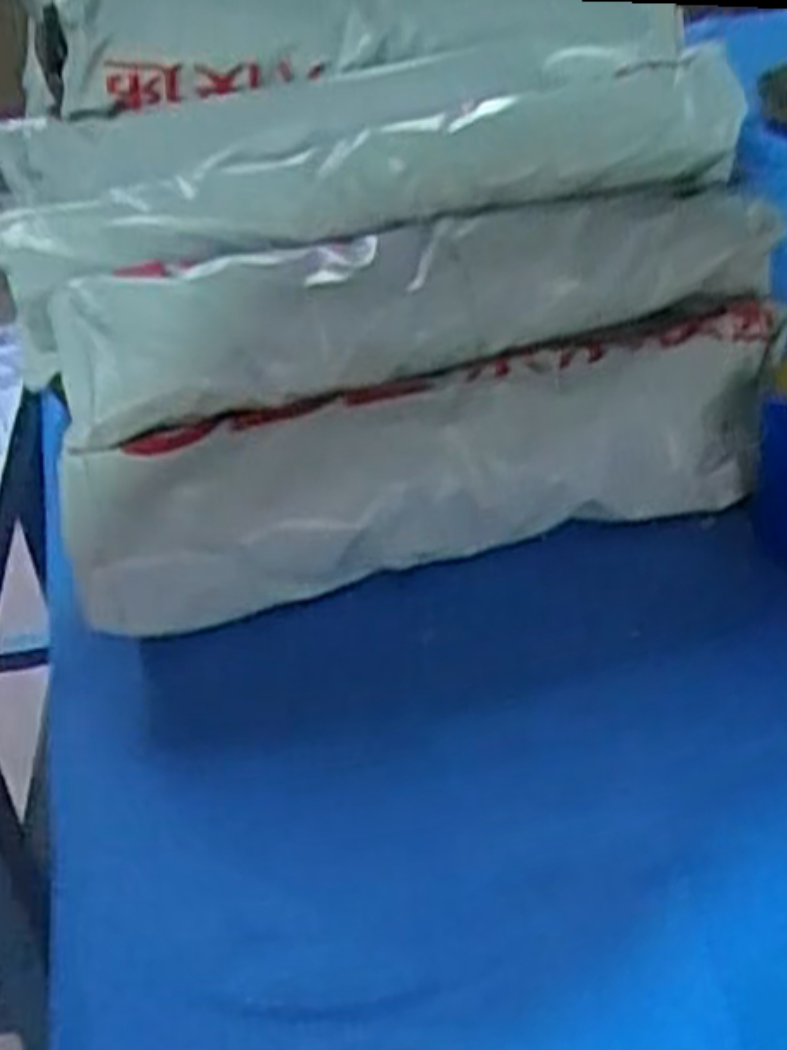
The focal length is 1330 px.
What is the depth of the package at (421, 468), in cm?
47.5
